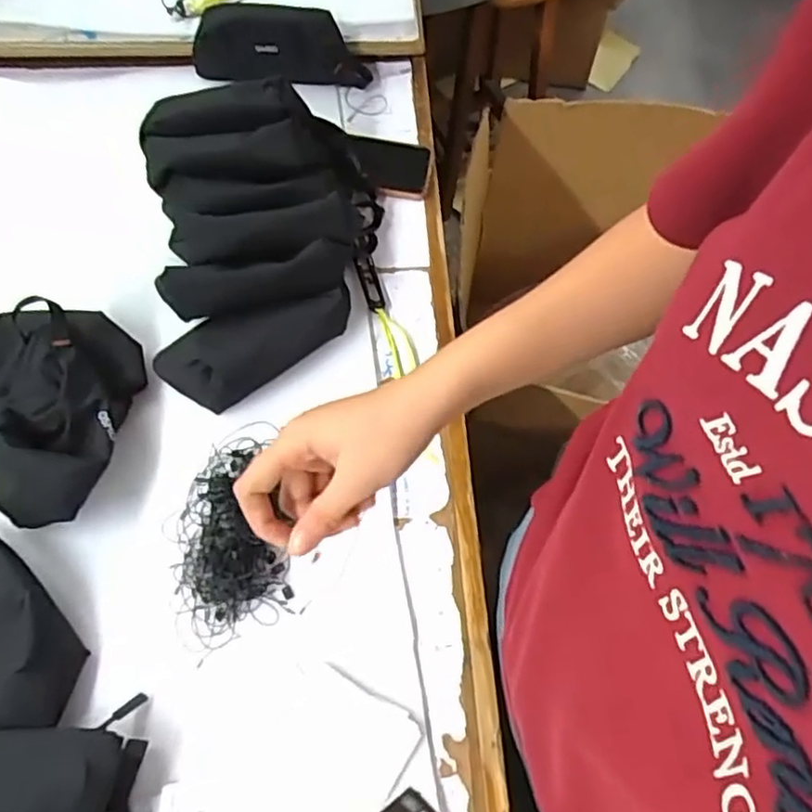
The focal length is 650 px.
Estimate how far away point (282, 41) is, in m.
0.767
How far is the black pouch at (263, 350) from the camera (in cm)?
62.0
